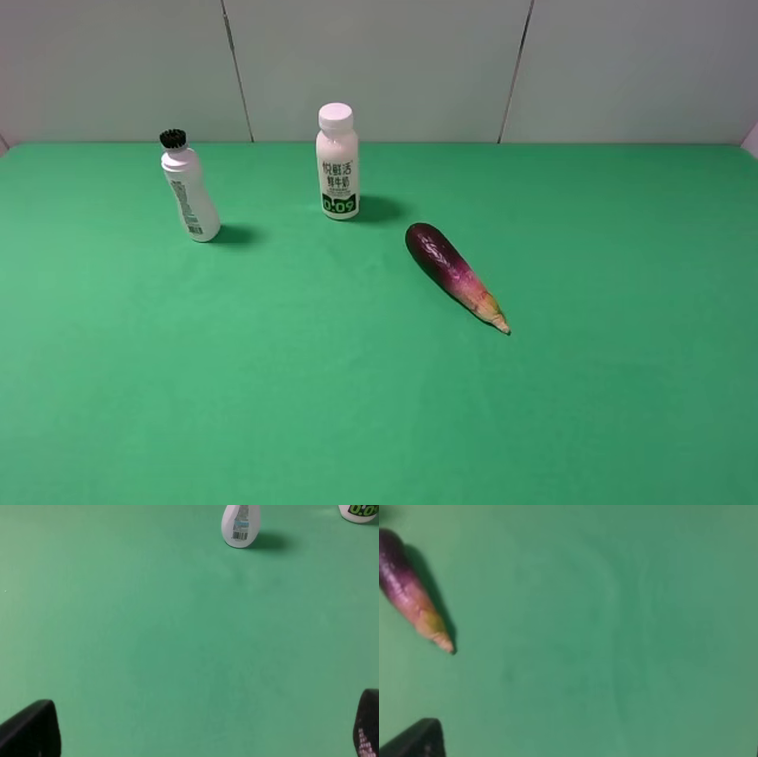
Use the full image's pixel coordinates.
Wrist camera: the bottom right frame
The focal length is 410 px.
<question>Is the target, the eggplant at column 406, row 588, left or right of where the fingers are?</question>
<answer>Left</answer>
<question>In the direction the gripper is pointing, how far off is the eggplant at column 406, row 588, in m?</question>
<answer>0.291 m</answer>
